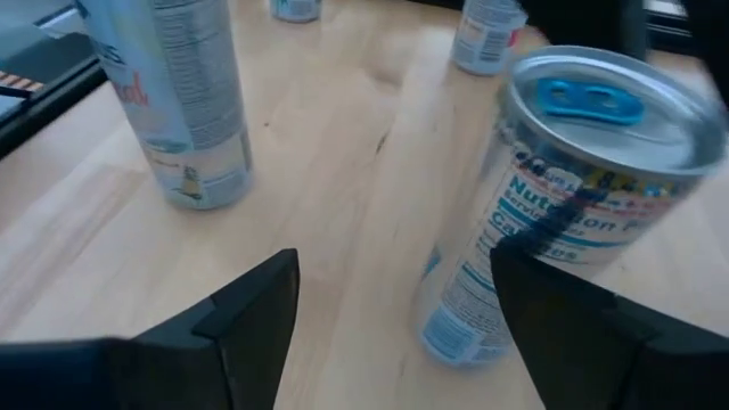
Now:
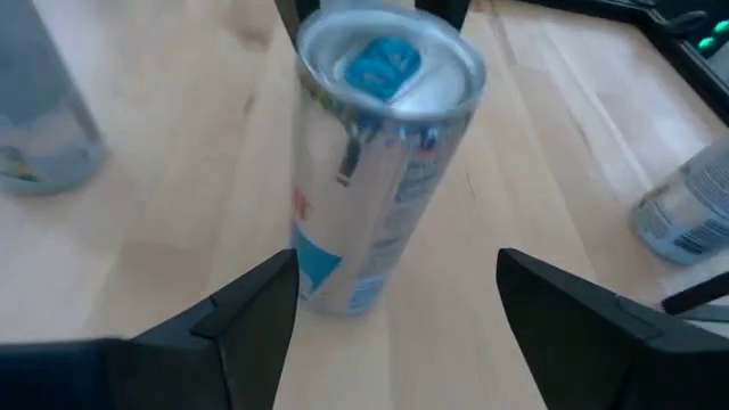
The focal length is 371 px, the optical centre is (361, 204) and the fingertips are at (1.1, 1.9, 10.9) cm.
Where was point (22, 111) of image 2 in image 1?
[206, 138]
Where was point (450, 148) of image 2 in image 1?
[659, 213]
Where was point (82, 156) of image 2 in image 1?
[240, 181]
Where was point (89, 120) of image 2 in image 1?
[248, 149]
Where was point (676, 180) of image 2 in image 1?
out of view
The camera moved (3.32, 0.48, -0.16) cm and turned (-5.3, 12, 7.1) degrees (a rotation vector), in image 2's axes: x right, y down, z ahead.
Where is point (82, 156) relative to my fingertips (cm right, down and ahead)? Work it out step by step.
Match in image 1: (240, 181)
Lens distortion: small
Without the rotation = (240, 181) rotated by (5.3, -12, -7.1) degrees = (140, 164)
Shift in x = 140 - 82 = 58 px
Pixels from centre = 140 - 361 = -221 px
Depth = (focal length * move right - pixels from centre * move ahead) / shift = (371 * 3.32 - (-221) * (-0.16)) / 58 = (1231.72 - 35.36) / 58 = 1196.36 / 58 = 20.6 cm
Right of the camera: about -15.7 cm
Down from the camera: about -2.7 cm
From the fingertips = (right, down, depth) - fingertips = (-15.7, -2.7, 20.6) - (1.1, 1.9, 10.9) = (-16.8, -4.6, 9.7) cm
Would closing now pinch that exact spot? no
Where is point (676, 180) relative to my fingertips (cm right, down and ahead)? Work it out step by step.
Match in image 1: out of view, so can't triangulate
Depth: about 24.2 cm
Right of the camera: about 20.8 cm
Down from the camera: about -1.6 cm
From the fingertips = (right, down, depth) - fingertips = (20.8, -1.6, 24.2) - (1.1, 1.9, 10.9) = (19.7, -3.5, 13.3) cm
Would closing now pinch that exact spot? no
